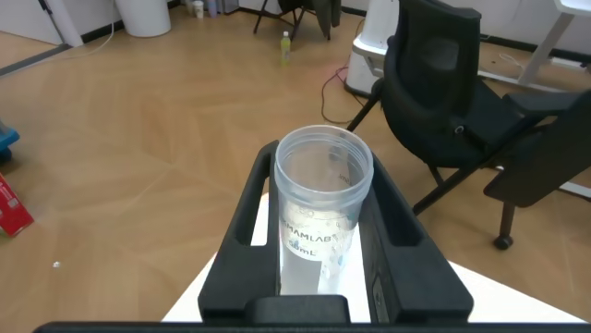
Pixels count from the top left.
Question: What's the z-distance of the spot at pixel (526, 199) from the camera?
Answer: 0.75 m

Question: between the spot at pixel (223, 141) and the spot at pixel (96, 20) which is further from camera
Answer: The spot at pixel (96, 20)

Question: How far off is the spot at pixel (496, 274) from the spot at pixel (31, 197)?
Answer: 1.80 m

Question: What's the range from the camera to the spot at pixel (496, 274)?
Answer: 1.04 m

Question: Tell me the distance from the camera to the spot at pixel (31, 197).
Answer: 1.20 m

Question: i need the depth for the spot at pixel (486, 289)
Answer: 0.28 m

